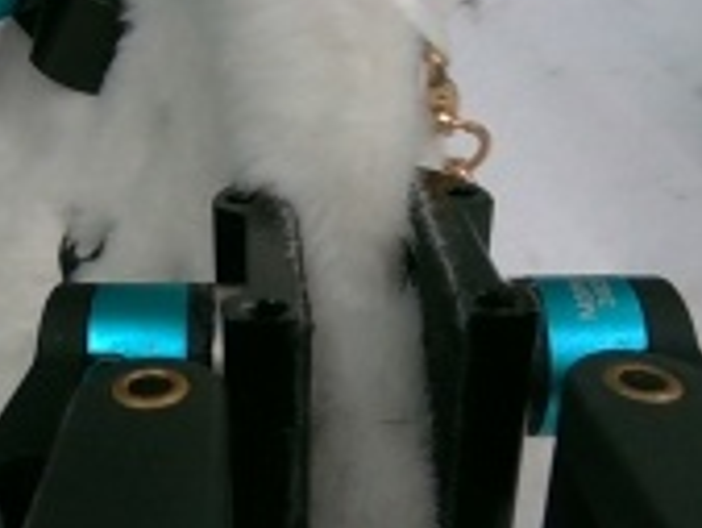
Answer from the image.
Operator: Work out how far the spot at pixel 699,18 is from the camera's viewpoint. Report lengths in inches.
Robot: 11.4 inches
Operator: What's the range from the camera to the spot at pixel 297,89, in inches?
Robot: 4.3 inches
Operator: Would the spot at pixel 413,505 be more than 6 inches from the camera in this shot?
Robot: No
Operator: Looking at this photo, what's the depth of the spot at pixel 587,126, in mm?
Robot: 252 millimeters
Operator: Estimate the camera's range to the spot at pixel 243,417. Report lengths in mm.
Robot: 85 millimeters
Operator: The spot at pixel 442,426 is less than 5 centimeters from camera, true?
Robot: No
